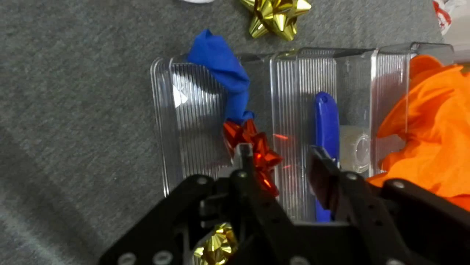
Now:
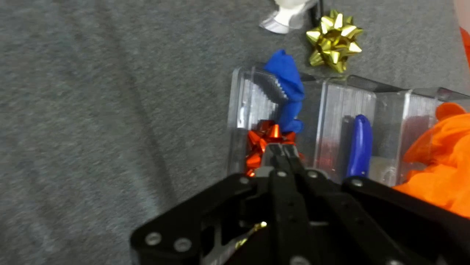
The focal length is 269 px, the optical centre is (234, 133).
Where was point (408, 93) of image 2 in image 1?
[374, 55]
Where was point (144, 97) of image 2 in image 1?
[23, 137]
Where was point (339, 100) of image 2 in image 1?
[292, 76]
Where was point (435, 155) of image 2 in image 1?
[414, 127]
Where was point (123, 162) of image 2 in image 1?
[20, 230]
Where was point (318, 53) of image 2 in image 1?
[259, 21]
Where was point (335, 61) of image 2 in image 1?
[282, 27]
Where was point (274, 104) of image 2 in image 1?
[214, 96]
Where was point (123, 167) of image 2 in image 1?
[22, 236]
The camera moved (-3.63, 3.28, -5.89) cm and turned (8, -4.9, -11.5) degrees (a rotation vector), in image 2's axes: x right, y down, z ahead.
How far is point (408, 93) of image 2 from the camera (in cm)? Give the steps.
Same point in image 1: (374, 55)
Lens distortion: small
Corrected for the turn = (374, 55) rotated by (-8, 4.9, 11.5) degrees = (410, 123)
Parallax in y = 123 − 93 = 30 px
Pixels from centre = 123 − 133 = -10 px
Depth = (focal length × move down − pixels from centre × move ahead) / parallax = (269 × 3.28 − (-10) × (-5.89)) / 30 = (882.32 − 58.9) / 30 = 823.42 / 30 = 27.4 cm
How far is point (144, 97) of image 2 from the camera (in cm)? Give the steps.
Same point in image 1: (23, 137)
Lens distortion: small
Corrected for the turn = (23, 137) rotated by (-8, 4.9, 11.5) degrees = (57, 136)
Parallax in x = 57 − 144 = -87 px
Pixels from centre = 57 − 234 = -177 px
Depth = (focal length × move right − pixels from centre × move ahead) / parallax = (269 × (-3.63) − (-177) × (-5.89)) / (-87) = (-976.47 − 1042.53) / (-87) = -2019 / (-87) = 23.2 cm
